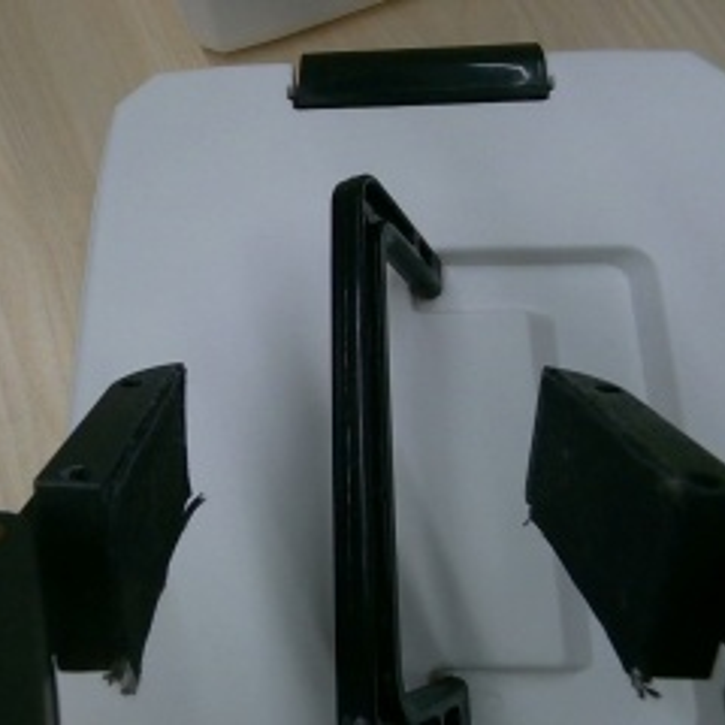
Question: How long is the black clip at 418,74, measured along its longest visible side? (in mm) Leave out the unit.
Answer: 68

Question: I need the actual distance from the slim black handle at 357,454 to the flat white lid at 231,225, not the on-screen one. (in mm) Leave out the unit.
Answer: 86

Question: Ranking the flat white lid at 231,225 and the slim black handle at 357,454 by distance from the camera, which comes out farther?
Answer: flat white lid

